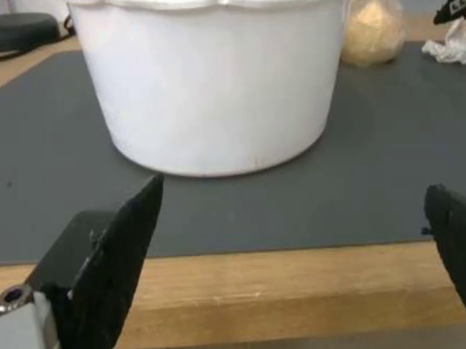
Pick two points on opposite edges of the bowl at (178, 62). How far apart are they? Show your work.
Real size ≈ 17.7 cm
Opposite edges: (83, 52), (336, 80)
Size in pixels = sqrt((336 - 83)^2 + (80 - 52)^2) = 255 px
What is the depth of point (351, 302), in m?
0.170
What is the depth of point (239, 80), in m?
0.202
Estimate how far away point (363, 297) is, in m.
0.169
